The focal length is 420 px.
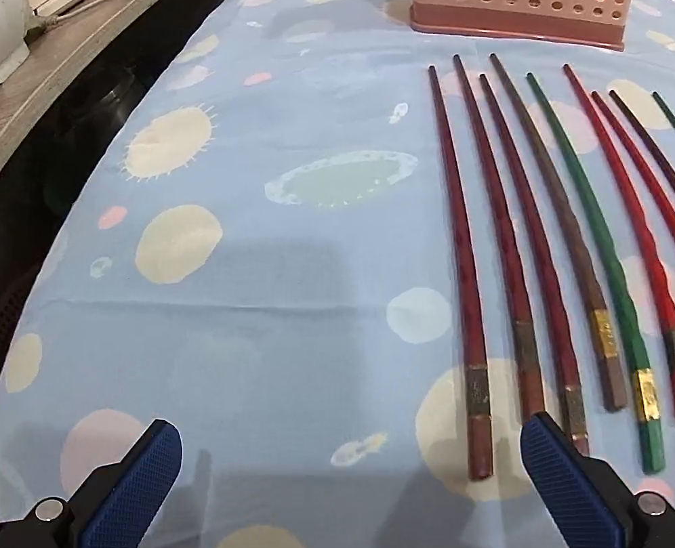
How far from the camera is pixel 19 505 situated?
12.7 cm

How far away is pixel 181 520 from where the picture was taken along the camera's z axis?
0.402ft

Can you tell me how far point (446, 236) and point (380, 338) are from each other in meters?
0.054

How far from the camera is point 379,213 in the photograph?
184 mm

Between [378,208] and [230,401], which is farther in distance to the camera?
[378,208]

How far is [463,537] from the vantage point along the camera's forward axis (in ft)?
0.359

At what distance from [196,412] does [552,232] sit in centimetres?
16.6

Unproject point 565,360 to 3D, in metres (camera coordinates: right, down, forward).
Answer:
(0.083, 0.031, 0.134)

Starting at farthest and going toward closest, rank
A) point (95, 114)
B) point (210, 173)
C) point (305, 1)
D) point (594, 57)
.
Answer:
point (95, 114)
point (305, 1)
point (594, 57)
point (210, 173)

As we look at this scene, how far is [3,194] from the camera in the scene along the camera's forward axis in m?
0.451

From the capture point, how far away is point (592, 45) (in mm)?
252

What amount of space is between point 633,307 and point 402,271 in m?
0.100

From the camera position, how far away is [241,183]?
209mm

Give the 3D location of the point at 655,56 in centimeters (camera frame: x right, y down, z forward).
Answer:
(27.3, -19.6, 24.6)

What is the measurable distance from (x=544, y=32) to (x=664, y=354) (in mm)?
259

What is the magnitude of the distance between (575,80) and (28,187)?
677 mm

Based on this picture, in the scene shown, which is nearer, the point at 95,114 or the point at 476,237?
the point at 476,237

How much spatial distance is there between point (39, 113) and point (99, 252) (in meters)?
0.129

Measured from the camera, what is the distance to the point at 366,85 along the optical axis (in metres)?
0.243

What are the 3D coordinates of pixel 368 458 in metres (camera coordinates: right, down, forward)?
(0.010, 0.061, 0.129)

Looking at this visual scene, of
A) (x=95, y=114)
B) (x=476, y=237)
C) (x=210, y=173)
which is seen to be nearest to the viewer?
(x=476, y=237)

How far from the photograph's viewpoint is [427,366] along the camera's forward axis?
0.472 ft

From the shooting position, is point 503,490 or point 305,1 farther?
point 305,1
